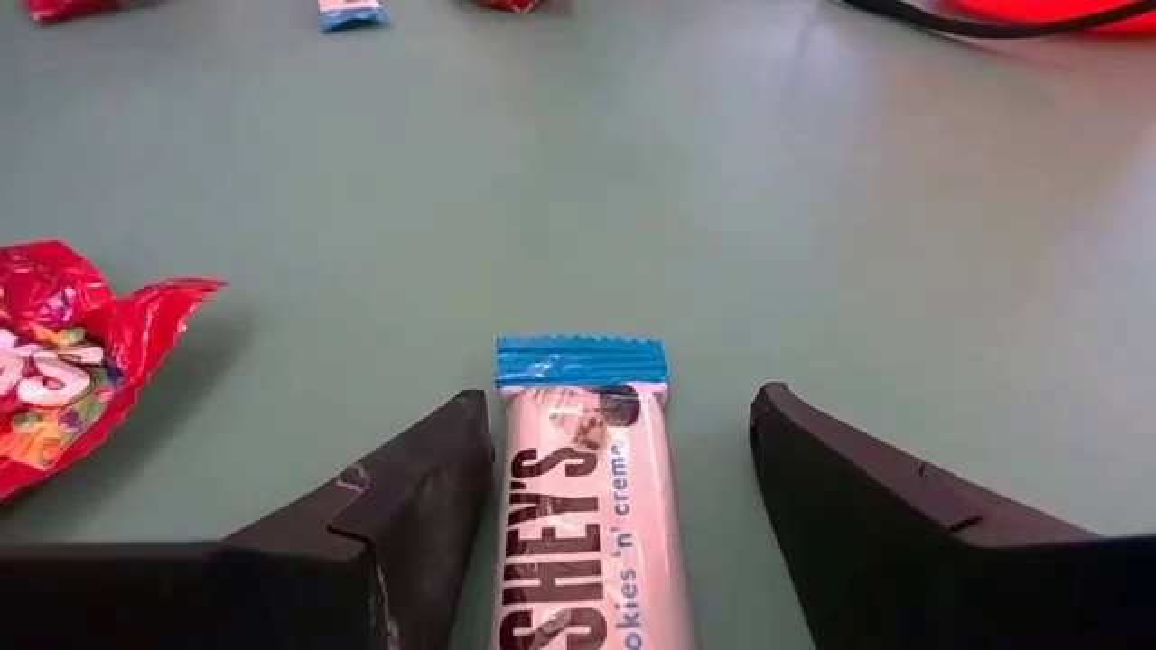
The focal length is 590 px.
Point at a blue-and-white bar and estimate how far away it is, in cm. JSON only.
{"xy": [582, 497], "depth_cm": 9.5}
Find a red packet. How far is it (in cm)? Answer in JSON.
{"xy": [65, 362], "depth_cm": 10.5}
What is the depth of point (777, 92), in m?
0.195
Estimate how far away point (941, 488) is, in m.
0.069
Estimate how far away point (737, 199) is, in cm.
15.6
